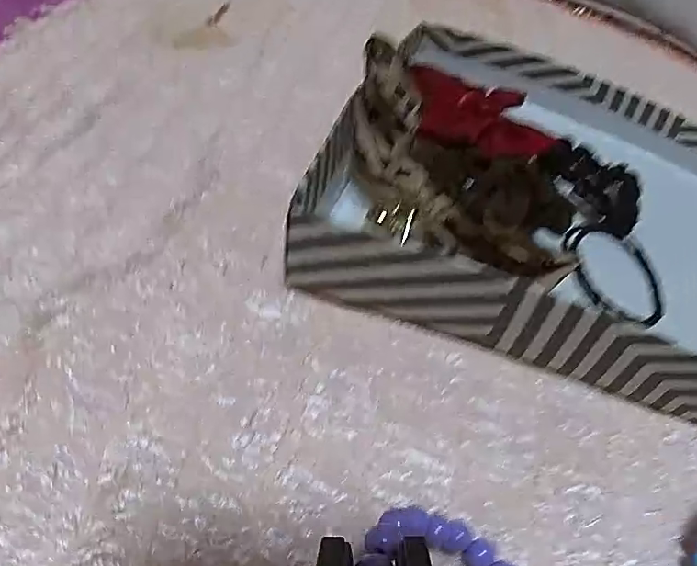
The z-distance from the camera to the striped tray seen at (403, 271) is 19 centimetres.
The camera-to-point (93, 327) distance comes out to 19 centimetres.
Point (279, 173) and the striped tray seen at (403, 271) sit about 10 centimetres from each other.
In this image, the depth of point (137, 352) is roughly 18 centimetres.
